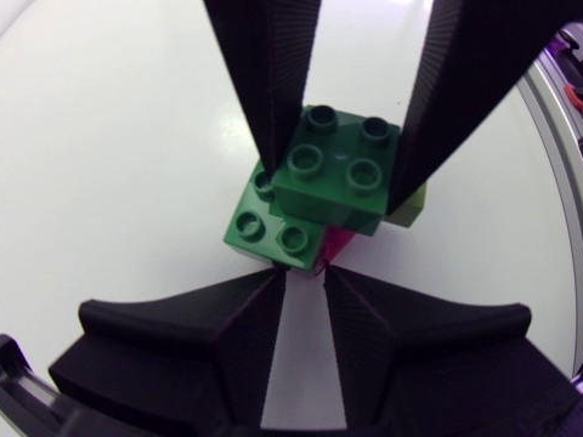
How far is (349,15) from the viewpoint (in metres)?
0.20

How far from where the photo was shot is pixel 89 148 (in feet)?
0.47

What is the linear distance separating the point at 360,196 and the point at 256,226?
35 millimetres

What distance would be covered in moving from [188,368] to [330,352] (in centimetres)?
9.1

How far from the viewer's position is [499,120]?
0.564 feet

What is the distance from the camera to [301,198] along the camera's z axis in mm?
75

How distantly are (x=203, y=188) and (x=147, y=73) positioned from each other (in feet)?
0.36

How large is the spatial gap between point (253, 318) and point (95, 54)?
0.26 meters

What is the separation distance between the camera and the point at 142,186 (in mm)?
137

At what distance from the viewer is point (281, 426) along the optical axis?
0.11 meters

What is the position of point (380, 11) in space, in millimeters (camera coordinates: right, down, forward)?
(87, -202, 205)

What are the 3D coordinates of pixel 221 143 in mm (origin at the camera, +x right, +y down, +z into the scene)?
(-39, -41, 147)

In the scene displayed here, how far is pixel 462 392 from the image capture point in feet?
0.11

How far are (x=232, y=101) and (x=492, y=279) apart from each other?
195 mm

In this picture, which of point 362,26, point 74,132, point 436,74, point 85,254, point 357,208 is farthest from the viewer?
point 362,26

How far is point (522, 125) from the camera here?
175mm

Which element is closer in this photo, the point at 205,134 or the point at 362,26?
the point at 205,134

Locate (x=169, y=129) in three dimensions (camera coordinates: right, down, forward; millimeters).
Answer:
(-74, -52, 149)

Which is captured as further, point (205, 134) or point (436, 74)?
point (205, 134)

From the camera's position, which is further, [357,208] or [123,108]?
[123,108]

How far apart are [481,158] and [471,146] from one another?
0.037 ft

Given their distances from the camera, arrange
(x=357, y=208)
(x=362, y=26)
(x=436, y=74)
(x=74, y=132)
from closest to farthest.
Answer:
(x=436, y=74), (x=357, y=208), (x=74, y=132), (x=362, y=26)

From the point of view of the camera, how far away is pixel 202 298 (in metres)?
0.07
